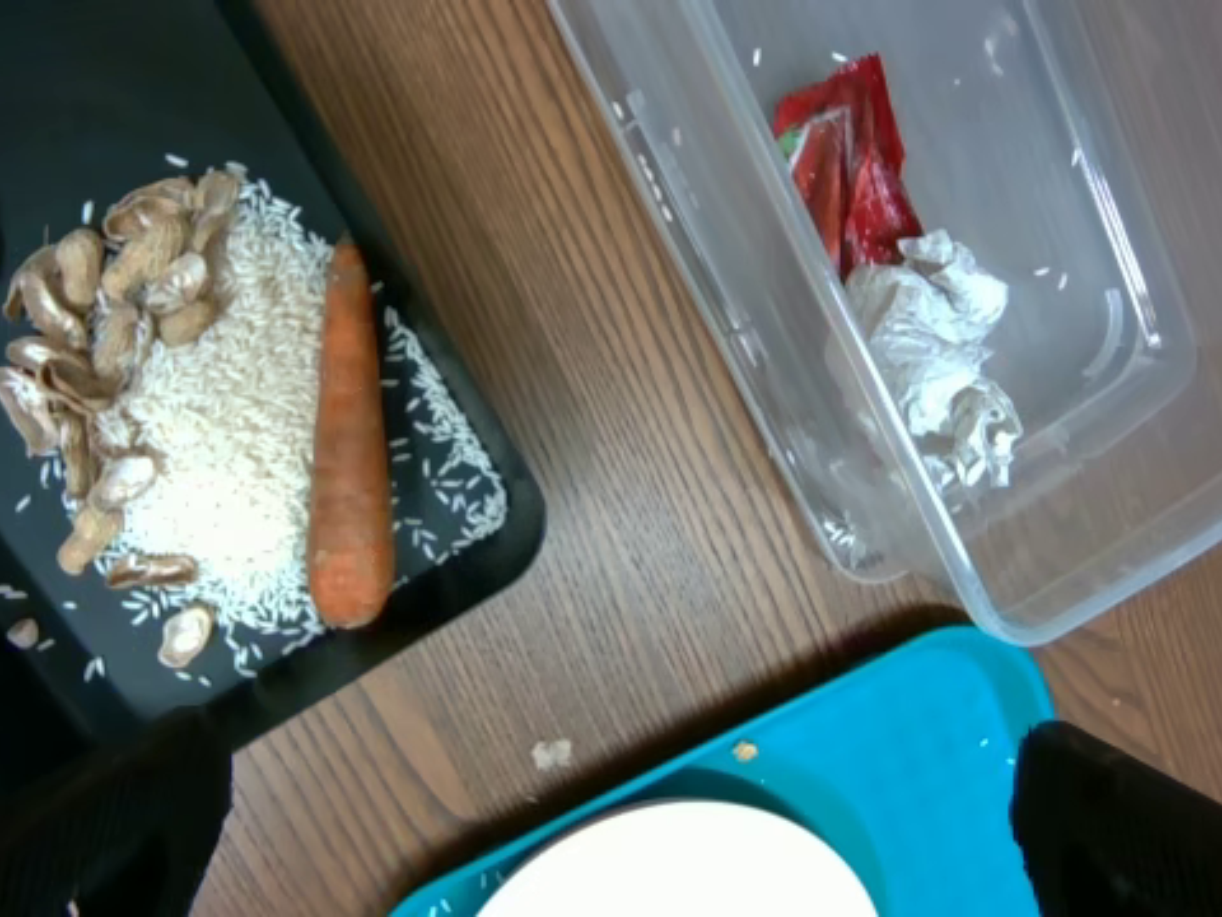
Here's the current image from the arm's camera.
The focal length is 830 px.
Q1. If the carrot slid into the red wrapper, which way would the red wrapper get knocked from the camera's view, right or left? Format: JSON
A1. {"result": "right"}

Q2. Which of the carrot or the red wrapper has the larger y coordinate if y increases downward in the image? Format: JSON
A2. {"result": "the carrot"}

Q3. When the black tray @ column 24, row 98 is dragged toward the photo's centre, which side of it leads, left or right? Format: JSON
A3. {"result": "right"}

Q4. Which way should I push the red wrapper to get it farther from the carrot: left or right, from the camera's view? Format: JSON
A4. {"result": "right"}

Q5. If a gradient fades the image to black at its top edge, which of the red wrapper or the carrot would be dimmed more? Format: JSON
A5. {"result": "the red wrapper"}

